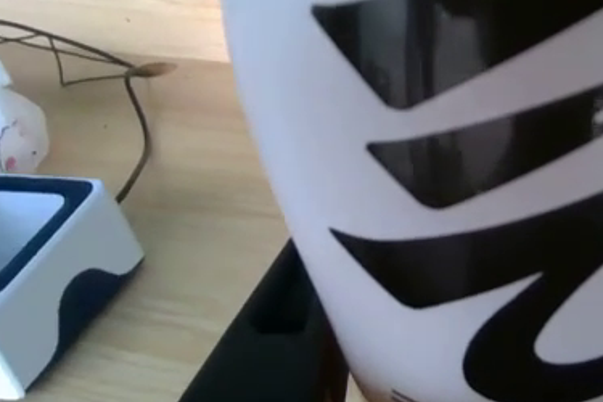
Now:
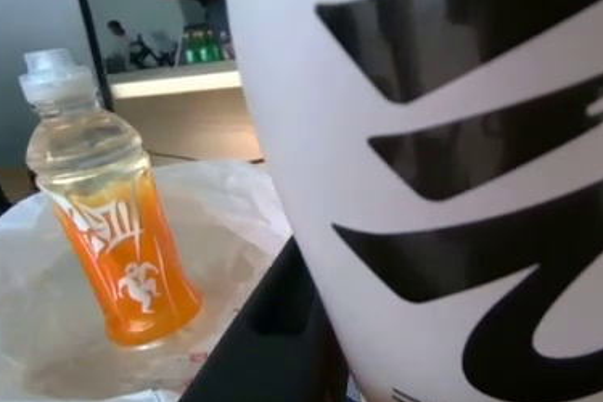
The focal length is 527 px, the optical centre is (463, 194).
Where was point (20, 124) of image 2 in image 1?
out of view
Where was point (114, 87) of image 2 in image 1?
out of view
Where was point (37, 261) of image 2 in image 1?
out of view
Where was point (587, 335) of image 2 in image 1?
moved
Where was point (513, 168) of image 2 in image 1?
moved
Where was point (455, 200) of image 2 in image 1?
moved
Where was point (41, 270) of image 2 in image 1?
out of view
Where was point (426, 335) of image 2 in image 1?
moved
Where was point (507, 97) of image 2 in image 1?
moved
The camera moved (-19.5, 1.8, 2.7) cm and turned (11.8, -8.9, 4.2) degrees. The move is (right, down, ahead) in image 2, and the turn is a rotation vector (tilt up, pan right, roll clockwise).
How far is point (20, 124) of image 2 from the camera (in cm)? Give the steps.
In image 1: out of view, so can't triangulate
Depth ≈ 70.1 cm
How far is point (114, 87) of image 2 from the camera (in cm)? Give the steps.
In image 1: out of view, so can't triangulate
Depth ≈ 63.4 cm
